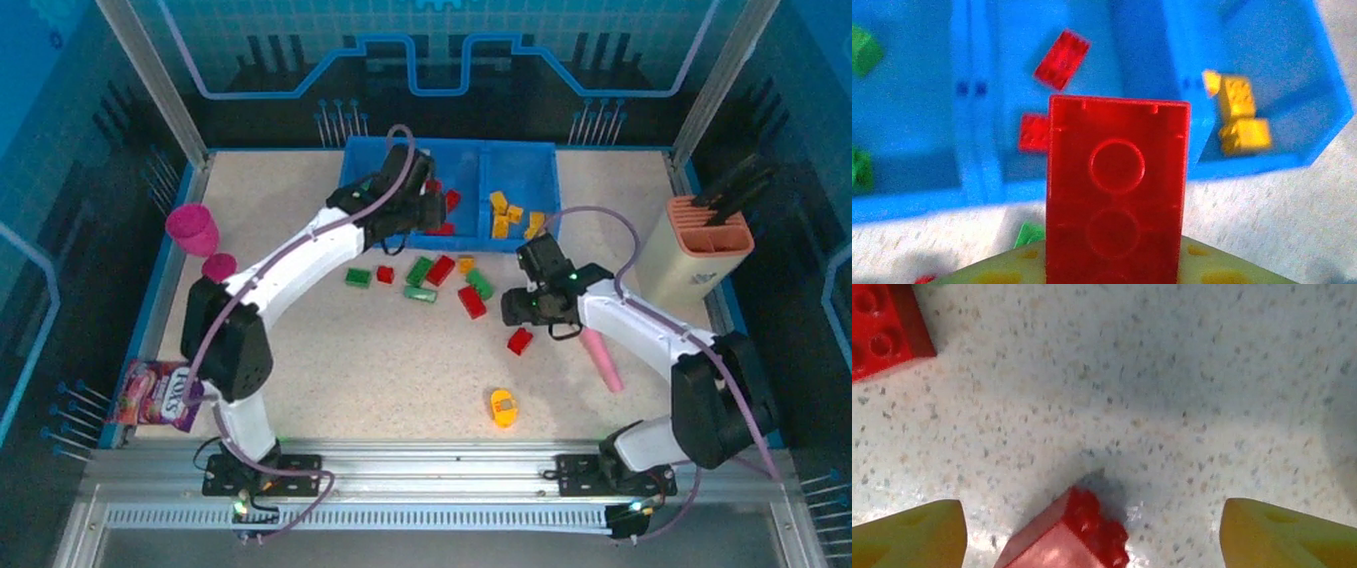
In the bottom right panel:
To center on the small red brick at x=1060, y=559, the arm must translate left.
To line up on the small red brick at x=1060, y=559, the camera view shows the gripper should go down.
